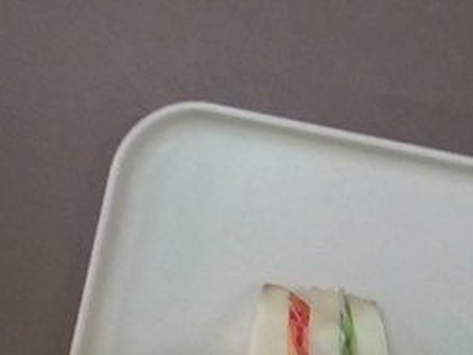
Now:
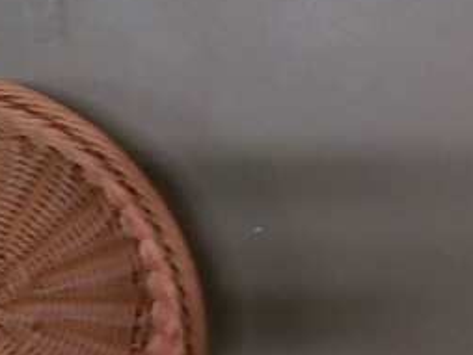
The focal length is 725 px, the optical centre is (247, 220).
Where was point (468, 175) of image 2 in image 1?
[17, 137]
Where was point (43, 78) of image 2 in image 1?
out of view
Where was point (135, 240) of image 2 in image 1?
out of view
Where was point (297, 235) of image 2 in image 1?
out of view
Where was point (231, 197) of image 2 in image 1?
out of view
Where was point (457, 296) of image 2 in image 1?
out of view
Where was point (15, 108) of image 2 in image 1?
out of view
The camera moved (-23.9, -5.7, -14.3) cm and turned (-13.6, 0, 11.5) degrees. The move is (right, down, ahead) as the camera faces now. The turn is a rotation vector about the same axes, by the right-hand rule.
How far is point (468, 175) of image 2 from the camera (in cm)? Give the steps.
Match in image 1: (17, 137)
Lens distortion: small
Corrected for the turn = (17, 137) rotated by (13.6, 0, -11.5) degrees = (-25, 7)
Shift in x = -25 - 468 = -493 px
Pixels from centre = -25 - 247 = -272 px
Depth = (focal length * move right - pixels from centre * move ahead) / shift = (725 * (-23.9) - (-272) * (-14.3)) / (-493) = (-17327.5 - 3889.6) / (-493) = -21217.1 / (-493) = 43.0 cm
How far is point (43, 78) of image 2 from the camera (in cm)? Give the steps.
Match in image 1: out of view, so can't triangulate
Estimated depth ≈ 43.2 cm
